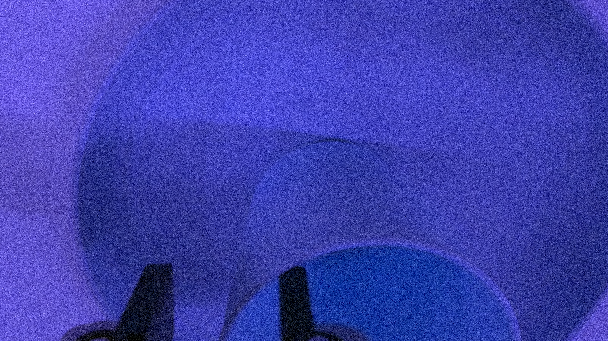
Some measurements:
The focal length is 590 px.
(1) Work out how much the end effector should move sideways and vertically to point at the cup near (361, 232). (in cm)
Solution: In its own frame, the gripper should go toward the cup near (361, 232) by 3 centimeters right and 3 centimeters up.
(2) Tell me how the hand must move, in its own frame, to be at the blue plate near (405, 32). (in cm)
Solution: Getting the fingertips onto the blue plate near (405, 32) requires moving 6 centimeters right, 8 centimeters up and 5 centimeters forward.
